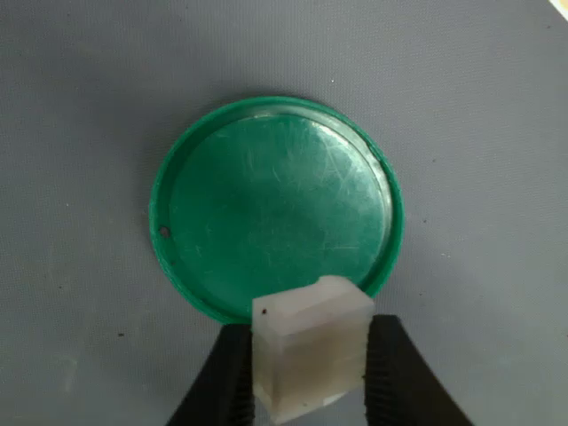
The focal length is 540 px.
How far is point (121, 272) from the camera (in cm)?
20.1
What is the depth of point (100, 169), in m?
0.188
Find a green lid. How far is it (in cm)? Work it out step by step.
Pixel: (277, 195)
Edge pixels: (150, 231), (395, 179)
Size in the image = √((395 - 150)² + (231 - 179)²) = 250 px
True size ≈ 8.7 cm
Distance from the camera = focal length × true size / size in the image = 540 × 8.7 / 250 = 18.8 cm
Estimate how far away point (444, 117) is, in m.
0.181
